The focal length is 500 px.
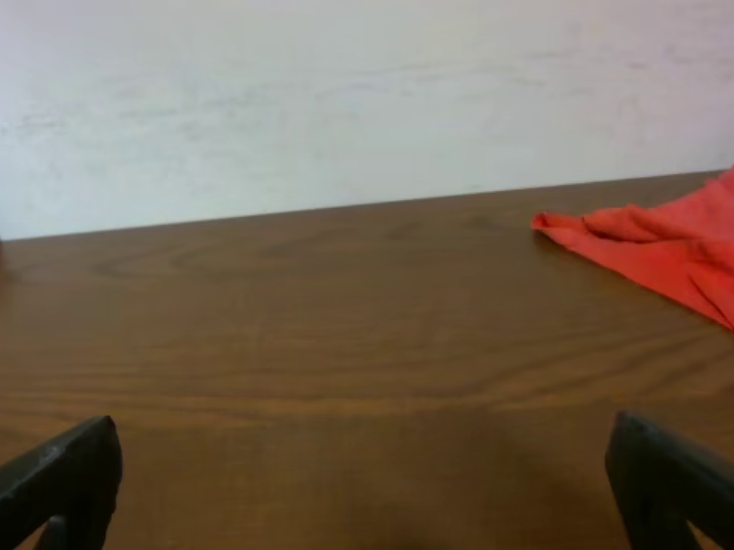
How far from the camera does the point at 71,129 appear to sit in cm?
56.4

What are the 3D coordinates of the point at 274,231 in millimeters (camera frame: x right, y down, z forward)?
(-107, -51, 574)

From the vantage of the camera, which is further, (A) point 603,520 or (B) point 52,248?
(B) point 52,248

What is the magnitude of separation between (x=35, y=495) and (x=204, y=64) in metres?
0.535

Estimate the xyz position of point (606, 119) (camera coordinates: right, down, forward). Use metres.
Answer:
(0.259, -0.168, 0.538)

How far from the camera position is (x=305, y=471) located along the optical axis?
289mm

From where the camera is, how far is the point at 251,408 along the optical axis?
33.7 centimetres

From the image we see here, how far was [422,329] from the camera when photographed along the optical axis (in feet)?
1.284

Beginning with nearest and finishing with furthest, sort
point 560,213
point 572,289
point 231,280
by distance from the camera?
point 572,289 < point 231,280 < point 560,213

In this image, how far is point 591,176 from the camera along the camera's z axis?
22.53 inches

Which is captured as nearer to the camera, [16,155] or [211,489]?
[211,489]

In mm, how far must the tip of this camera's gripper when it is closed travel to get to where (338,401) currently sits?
246

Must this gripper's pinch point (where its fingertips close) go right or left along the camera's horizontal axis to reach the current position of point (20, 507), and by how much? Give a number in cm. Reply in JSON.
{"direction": "left", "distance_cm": 4.7}

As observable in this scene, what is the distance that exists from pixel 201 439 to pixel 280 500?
7.6 cm

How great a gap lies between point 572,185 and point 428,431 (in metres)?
0.398

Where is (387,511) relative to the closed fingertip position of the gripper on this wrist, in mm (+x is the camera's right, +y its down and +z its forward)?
(13, 91, 168)

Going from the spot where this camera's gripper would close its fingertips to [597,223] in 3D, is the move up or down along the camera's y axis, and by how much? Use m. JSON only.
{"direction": "up", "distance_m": 0.083}

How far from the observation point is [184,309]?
453 mm

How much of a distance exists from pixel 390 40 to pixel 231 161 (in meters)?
0.223

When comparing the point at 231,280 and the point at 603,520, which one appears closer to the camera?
the point at 603,520

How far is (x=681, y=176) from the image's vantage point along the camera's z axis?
56.5 centimetres

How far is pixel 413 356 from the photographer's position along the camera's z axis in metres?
0.365

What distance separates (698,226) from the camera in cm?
45.2

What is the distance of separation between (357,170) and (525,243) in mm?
209

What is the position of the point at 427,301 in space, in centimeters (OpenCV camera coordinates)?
(5.1, 2.2, 42.1)

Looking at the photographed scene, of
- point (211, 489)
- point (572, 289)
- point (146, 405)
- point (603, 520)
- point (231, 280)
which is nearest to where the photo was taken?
point (603, 520)

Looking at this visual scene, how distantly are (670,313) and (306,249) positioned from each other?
0.333 metres
